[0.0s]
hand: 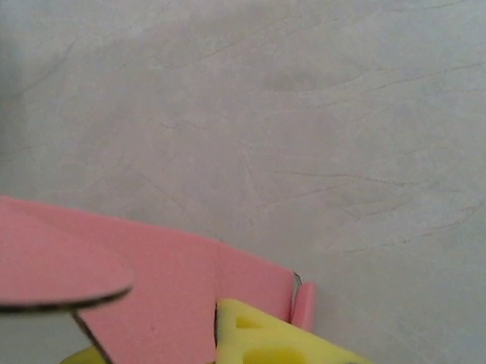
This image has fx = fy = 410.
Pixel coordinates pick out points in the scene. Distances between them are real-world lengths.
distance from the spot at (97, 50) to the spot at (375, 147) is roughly 19.2 cm
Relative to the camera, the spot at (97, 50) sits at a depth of 26.8 cm.
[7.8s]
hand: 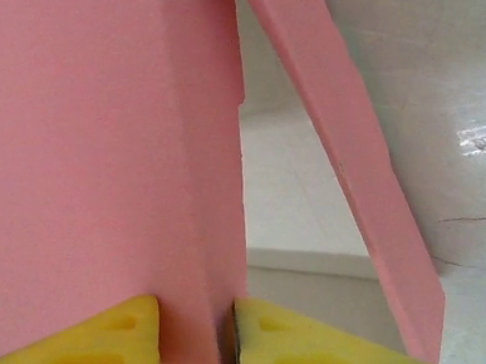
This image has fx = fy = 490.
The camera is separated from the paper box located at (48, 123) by 10.4 cm.
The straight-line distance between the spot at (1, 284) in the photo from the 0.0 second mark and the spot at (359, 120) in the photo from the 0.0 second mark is 17.2 cm.
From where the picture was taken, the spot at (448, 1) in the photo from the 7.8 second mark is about 9.6 cm away.
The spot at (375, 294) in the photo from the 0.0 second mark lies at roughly 16.4 cm from the camera.
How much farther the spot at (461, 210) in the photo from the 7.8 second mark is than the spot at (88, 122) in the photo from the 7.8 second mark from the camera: 3.5 cm.
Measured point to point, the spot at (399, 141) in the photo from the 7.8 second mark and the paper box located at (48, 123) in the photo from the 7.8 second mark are 8.3 cm apart.
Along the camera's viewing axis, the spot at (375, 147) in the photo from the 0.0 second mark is 18.4 cm out.
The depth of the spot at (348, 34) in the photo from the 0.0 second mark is 20.8 cm.
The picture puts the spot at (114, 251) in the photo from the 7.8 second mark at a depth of 10.0 cm.
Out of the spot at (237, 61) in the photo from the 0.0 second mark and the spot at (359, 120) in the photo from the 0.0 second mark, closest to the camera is the spot at (359, 120) in the photo from the 0.0 second mark.
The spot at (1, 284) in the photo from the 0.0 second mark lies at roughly 4.4 cm from the camera.
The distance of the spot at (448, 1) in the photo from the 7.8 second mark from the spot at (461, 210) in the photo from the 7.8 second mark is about 5.5 cm.
